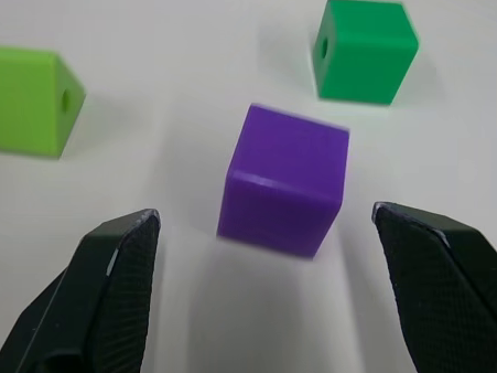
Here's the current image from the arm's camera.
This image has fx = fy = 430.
To fit around the purple block at column 284, row 180, the fingers should spread 0.030 metres.
The purple block at column 284, row 180 is at a depth of 0.111 metres.
